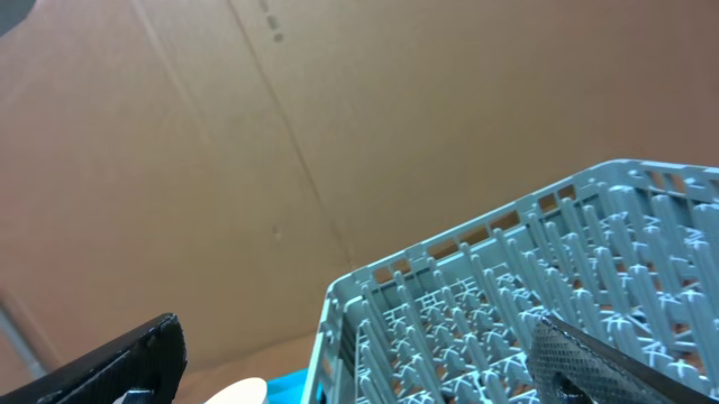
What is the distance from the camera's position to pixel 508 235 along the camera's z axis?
57.0 cm

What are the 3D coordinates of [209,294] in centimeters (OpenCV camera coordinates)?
(-29.0, 18.7, 71.8)

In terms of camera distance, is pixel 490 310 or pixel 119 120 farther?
pixel 119 120

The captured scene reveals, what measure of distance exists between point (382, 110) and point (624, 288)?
39.5 centimetres

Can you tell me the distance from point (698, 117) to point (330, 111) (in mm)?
544

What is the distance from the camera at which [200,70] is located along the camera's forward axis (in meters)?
0.609

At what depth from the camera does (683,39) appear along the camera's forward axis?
0.506m

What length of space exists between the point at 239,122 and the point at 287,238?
218 mm

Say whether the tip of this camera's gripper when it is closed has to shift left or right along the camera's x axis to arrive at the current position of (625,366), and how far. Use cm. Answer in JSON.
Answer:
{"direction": "right", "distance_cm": 4.9}

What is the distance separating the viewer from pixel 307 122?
606 mm

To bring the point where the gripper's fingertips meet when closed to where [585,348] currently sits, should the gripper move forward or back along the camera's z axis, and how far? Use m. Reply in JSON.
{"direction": "back", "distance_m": 0.021}

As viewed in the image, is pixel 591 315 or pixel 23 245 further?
pixel 23 245

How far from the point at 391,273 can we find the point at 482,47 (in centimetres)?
37.4

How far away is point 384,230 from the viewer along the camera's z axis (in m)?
0.633

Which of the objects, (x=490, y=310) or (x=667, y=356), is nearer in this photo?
(x=667, y=356)

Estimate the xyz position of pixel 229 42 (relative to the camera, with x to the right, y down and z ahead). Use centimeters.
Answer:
(-20.6, -25.8, 59.1)

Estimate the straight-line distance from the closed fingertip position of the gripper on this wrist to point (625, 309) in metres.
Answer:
0.394

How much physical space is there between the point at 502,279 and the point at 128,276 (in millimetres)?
712

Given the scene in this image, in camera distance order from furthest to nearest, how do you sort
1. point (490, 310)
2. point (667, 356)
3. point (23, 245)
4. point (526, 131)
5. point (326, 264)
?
point (23, 245) → point (326, 264) → point (526, 131) → point (490, 310) → point (667, 356)

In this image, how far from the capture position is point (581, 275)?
44.7cm

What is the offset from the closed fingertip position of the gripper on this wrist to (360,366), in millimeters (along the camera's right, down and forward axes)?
(5, 188, 392)

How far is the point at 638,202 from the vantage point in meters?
0.519

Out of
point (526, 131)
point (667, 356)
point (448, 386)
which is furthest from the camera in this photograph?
point (526, 131)

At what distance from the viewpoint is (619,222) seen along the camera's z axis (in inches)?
19.26

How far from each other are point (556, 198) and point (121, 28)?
30.04 inches

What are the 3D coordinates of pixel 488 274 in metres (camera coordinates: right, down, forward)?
(0.154, 0.087, 0.424)

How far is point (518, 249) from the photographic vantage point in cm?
54.5
